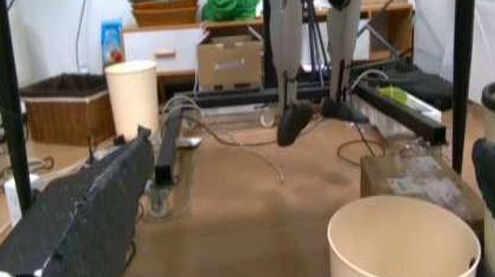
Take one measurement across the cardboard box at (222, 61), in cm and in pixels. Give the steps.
Actual span ~ 34.1 cm
Opposite edges: (199, 63), (261, 60)
Span in the image = sqrt((261 - 199)**2 + (63 - 60)**2) = 62 px
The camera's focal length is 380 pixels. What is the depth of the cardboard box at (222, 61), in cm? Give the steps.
Distance = focal length * actual span / span in the image = 380 * 34.1 / 62 = 209.0 cm
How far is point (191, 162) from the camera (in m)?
1.622
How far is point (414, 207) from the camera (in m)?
0.671
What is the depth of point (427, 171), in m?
0.901
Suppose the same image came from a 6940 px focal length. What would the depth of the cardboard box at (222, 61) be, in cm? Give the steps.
Distance = focal length * actual span / span in the image = 6940 * 34.1 / 62 = 3817.0 cm
